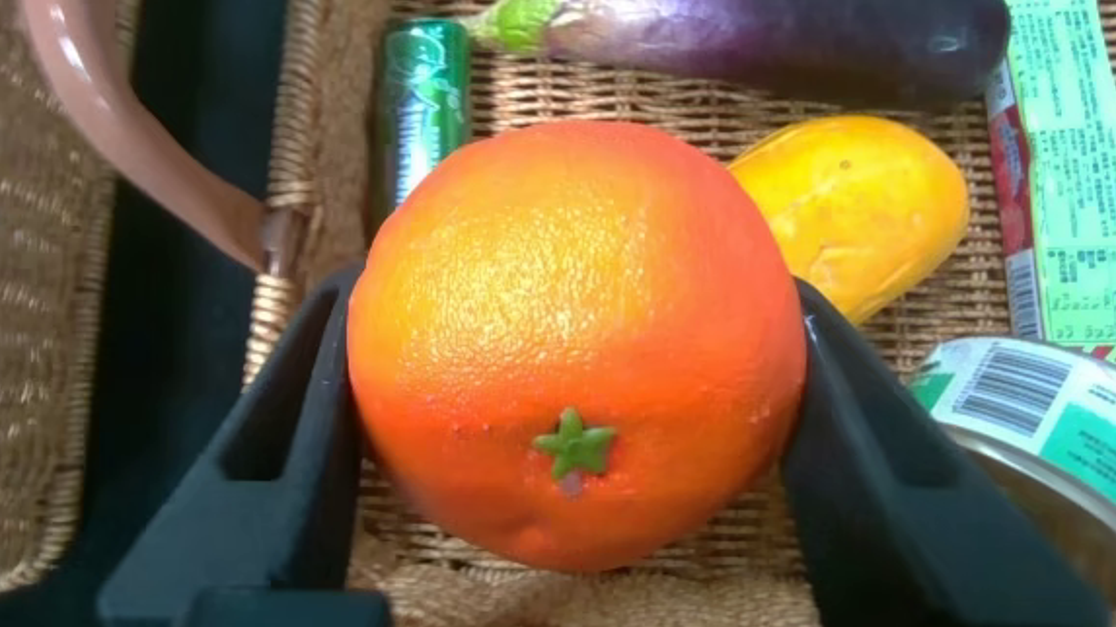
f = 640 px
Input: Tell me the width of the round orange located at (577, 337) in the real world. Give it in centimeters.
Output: I'd estimate 6.6 cm.
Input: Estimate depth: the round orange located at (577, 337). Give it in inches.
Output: The camera is 3.2 in from the round orange located at (577, 337).
